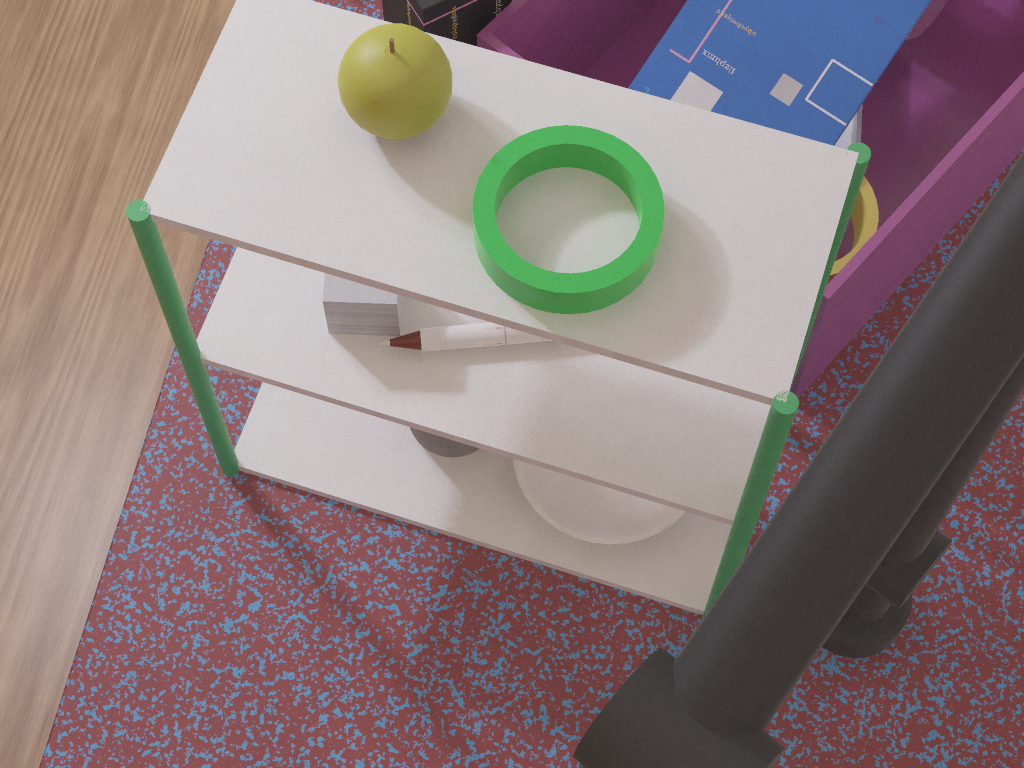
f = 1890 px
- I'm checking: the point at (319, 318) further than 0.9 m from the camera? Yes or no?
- yes
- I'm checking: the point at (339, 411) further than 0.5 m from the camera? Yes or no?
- yes
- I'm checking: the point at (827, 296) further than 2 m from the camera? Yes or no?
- no
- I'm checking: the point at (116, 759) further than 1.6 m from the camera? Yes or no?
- no
